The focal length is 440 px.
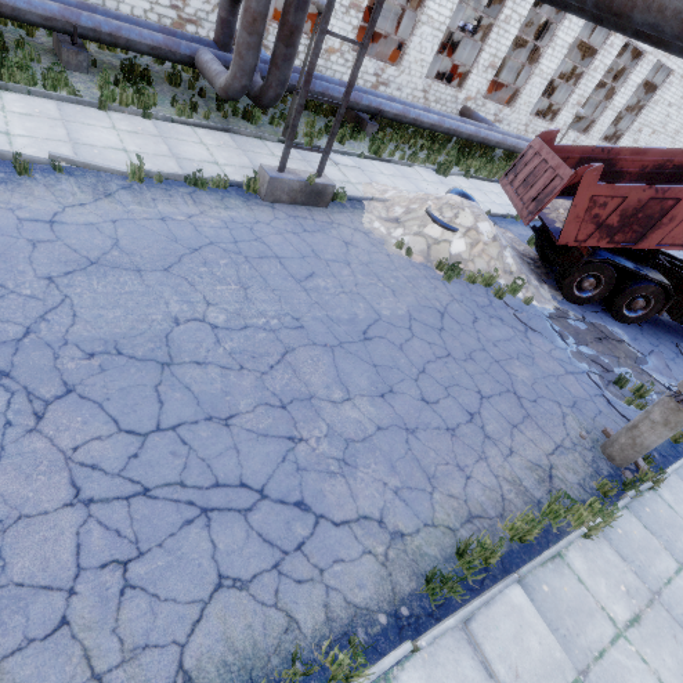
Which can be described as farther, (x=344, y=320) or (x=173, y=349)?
(x=344, y=320)

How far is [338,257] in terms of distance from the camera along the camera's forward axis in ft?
30.3

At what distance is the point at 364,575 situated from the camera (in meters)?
4.45

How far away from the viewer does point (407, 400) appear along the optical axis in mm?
6736

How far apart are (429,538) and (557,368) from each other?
225 inches

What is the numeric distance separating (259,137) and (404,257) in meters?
5.84

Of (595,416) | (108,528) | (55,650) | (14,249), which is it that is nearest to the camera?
(55,650)

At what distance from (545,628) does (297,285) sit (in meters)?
5.97

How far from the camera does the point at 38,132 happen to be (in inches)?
331

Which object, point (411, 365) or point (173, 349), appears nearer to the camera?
point (173, 349)

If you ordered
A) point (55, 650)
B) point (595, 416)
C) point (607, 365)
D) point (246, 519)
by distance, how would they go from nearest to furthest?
point (55, 650) → point (246, 519) → point (595, 416) → point (607, 365)

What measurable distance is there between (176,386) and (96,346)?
1.09 m

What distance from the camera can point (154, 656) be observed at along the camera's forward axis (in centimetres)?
331

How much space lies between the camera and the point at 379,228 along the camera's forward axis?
11001 millimetres

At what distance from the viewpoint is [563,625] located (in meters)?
4.92

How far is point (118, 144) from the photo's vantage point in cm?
925

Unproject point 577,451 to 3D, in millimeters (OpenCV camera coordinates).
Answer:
(3893, 1838, 7436)

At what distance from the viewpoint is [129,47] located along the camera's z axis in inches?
452

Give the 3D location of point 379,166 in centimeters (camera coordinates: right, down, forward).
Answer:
(123, -576, 1498)

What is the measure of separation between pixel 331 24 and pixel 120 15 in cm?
905

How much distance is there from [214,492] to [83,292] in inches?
133

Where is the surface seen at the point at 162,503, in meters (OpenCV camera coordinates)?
(-1.75, 1.59, 4.19)

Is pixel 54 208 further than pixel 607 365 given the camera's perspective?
No
